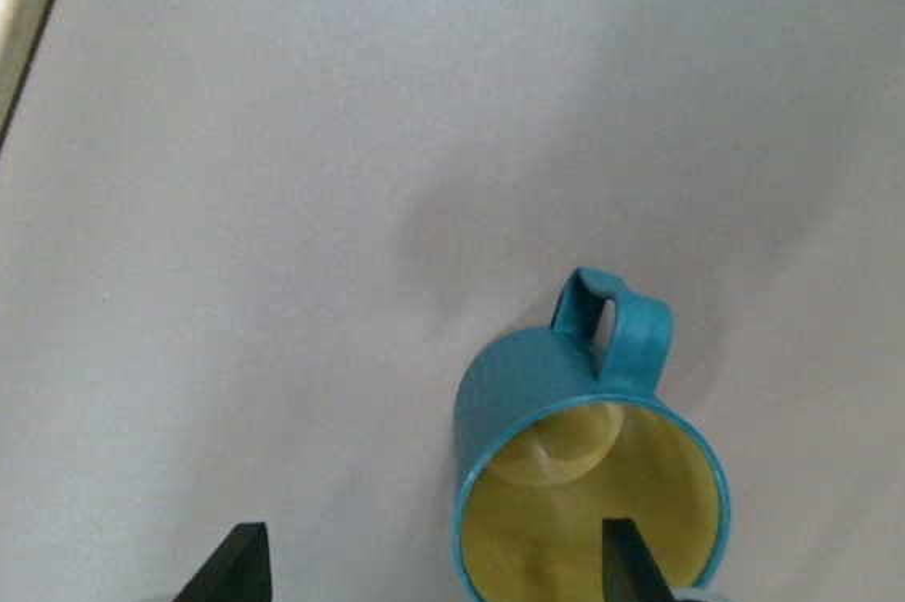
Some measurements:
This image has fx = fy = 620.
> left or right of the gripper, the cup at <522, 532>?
Right.
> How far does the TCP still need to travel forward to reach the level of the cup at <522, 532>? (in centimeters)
About 5 centimeters.
